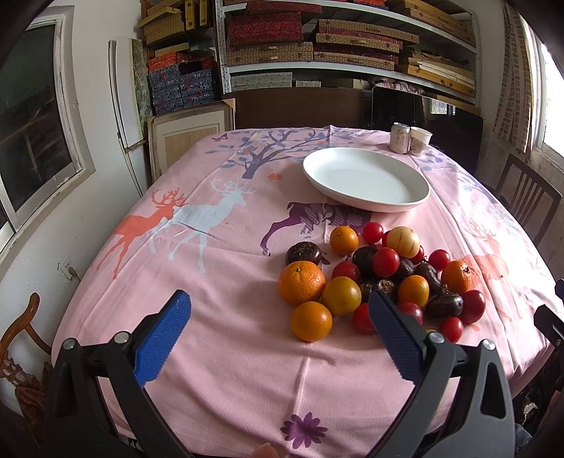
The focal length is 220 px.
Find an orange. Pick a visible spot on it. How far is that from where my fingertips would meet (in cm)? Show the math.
Where the fingertips would meet: pixel (278, 288), depth ≈ 13.1 cm
Orange: pixel (300, 280), depth ≈ 19.8 cm
Forward = object depth - fingertip depth = 19.8 - 13.1 = 6.7 cm
Right of the fingertips ≈ 2.0 cm
Down from the fingertips ≈ 1.1 cm
Distance = √(forward² + right² + down²) = √(6.7² + 2.0² + 1.1²) = 7.1 cm
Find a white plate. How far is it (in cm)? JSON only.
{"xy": [361, 178], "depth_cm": 41.6}
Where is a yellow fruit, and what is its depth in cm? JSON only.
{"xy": [341, 296], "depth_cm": 18.6}
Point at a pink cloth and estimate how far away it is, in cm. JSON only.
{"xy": [238, 384], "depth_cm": 14.6}
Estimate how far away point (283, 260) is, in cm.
26.9
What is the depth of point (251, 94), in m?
1.171
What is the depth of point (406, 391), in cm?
12.2
